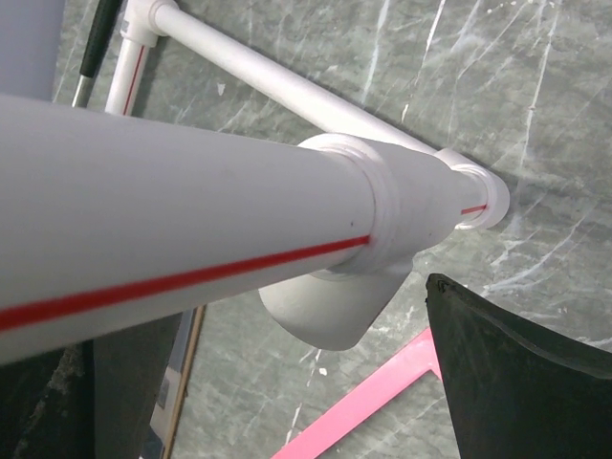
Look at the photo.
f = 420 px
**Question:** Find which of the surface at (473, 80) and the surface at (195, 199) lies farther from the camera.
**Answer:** The surface at (473, 80)

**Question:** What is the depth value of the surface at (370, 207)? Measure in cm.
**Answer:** Around 11.1 cm

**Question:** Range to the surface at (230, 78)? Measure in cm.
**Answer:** Around 36.8 cm

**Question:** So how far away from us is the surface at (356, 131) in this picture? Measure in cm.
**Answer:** Around 27.0 cm

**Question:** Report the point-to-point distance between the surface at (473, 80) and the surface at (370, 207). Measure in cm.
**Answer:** Around 18.1 cm

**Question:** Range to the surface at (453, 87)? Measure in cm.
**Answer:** Around 25.5 cm

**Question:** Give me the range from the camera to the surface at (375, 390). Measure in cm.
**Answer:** Around 27.3 cm

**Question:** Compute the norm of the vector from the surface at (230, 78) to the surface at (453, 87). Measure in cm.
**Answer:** Around 20.0 cm

